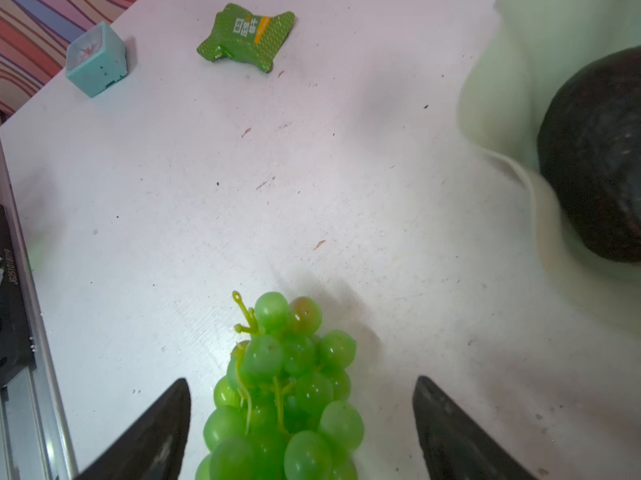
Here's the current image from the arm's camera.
(1) When the green snack packet is moved to the dark avocado, is the motion up or down in the image?
[A] up
[B] down
Solution: B
(2) gripper too close to the dark avocado. which way should it move sideways, left or right?
[A] right
[B] left
Solution: B
(3) Would moving the small turquoise alarm clock left or right bring it to the horizontal centre of the image?
[A] left
[B] right
Solution: B
(4) Which way along the left-right axis of the frame is the hand from the green snack packet?
[A] left
[B] right
Solution: B
(5) The dark avocado stays put while the green snack packet is moved to it. Is that move closer to the camera or farther from the camera?
[A] farther
[B] closer
Solution: B
